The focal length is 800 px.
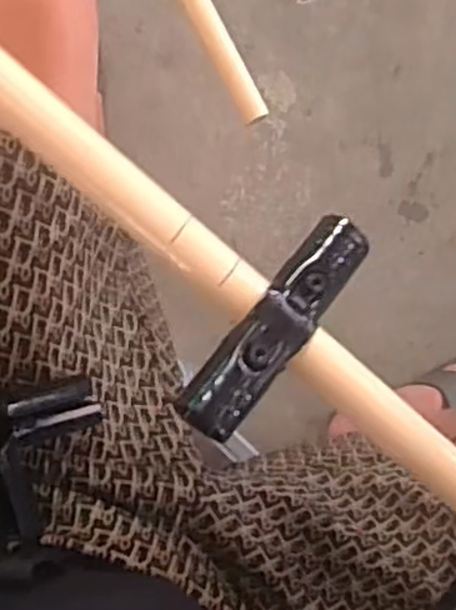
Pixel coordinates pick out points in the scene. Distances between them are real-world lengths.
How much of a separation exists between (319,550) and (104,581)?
0.153 m

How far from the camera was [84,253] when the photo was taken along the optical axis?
51.7cm

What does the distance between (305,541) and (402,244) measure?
22.36 inches

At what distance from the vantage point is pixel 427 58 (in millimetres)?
995

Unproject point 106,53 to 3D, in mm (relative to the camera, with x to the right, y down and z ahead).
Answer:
(-140, -292, 973)

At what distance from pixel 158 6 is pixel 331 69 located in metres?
0.214

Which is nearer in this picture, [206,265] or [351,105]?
[206,265]

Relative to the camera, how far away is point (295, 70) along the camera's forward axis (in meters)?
0.976

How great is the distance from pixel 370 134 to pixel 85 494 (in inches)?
25.56

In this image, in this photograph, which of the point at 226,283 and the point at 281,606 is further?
the point at 281,606

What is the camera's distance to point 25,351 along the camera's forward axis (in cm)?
48.0

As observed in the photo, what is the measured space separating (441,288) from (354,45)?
316 mm

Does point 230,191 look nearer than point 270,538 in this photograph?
No

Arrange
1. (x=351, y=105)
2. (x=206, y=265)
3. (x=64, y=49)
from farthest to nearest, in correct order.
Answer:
(x=351, y=105) > (x=64, y=49) > (x=206, y=265)

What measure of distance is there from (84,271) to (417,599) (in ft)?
0.978

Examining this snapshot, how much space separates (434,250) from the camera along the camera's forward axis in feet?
3.306

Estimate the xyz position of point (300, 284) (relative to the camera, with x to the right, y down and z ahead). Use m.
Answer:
(0.037, -0.010, 0.402)

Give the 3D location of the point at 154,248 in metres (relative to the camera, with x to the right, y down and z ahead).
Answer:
(-0.036, -0.027, 0.401)

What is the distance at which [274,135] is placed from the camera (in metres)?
0.976

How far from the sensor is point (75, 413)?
1.552ft

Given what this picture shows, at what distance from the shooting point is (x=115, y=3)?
0.970 metres

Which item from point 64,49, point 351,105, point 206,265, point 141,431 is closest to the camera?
point 206,265

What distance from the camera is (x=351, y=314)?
3.278ft
